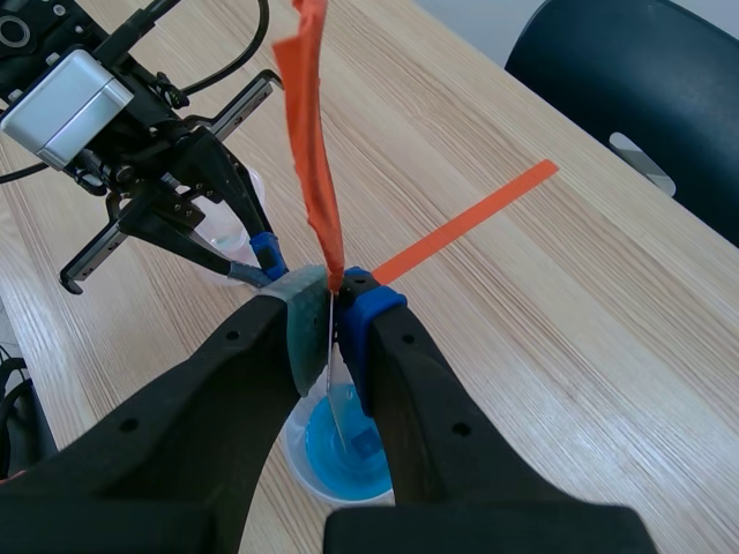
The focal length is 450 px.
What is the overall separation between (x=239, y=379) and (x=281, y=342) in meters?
0.015

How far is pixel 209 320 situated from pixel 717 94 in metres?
0.564

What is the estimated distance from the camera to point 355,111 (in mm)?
528

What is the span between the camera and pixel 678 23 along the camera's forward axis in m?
0.484

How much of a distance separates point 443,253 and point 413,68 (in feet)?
0.864

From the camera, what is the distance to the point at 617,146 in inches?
22.01

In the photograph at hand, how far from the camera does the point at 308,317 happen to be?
0.362 feet

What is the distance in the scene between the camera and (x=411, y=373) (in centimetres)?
7.8

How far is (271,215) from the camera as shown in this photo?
46.8cm

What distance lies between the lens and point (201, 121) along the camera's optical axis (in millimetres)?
255

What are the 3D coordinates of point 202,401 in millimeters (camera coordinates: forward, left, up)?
(71, 28, -20)

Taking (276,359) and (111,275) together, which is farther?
(111,275)

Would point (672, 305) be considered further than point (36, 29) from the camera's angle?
Yes

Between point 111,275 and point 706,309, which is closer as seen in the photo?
point 706,309

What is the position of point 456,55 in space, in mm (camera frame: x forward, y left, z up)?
(567, -101, 276)

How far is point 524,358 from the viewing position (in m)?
0.393

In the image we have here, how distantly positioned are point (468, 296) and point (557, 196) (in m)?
0.151
